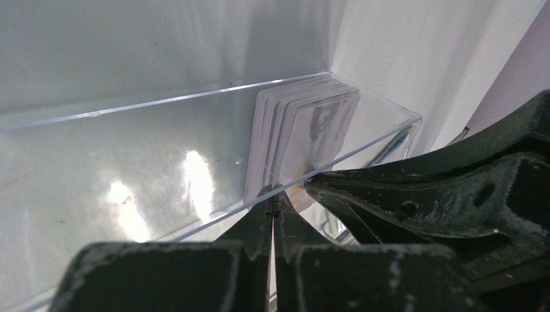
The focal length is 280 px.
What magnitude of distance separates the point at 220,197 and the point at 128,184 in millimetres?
61

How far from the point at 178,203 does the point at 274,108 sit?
0.072m

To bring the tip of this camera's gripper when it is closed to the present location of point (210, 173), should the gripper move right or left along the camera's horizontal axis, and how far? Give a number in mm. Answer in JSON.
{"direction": "left", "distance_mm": 35}

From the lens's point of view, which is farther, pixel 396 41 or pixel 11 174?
pixel 396 41

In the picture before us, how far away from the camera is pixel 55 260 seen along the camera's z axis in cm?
11.9

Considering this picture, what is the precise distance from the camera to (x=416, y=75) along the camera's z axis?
0.272 metres

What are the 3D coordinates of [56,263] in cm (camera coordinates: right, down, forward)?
(-9.6, 4.6, 12.0)

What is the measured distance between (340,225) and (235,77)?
0.307m

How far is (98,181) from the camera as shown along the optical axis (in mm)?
111

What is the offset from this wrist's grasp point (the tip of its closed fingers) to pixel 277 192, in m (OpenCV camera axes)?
(0.002, -0.002, -0.016)

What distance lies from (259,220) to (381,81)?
0.181m

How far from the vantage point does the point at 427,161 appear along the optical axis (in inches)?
4.56

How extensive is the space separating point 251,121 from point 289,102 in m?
0.024

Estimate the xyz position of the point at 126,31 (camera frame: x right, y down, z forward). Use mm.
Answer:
(-48, -40, 88)

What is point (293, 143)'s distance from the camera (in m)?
0.150

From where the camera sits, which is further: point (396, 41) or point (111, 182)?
point (396, 41)

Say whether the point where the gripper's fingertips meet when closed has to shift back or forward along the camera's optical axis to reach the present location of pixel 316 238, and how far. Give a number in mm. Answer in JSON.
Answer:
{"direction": "back", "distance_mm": 67}

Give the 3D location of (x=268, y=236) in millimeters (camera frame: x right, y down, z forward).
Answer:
(-2, 24, 83)

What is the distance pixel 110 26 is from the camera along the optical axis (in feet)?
0.278

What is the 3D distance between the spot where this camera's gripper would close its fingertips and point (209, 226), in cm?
6.0

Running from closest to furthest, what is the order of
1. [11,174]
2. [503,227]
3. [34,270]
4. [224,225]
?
[503,227]
[11,174]
[34,270]
[224,225]

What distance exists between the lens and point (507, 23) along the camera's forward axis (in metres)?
0.385

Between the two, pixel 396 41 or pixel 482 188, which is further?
pixel 396 41

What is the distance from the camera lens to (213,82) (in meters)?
0.121

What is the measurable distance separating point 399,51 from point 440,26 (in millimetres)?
63

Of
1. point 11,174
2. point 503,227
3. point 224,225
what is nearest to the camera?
point 503,227

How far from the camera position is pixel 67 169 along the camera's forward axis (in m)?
0.101
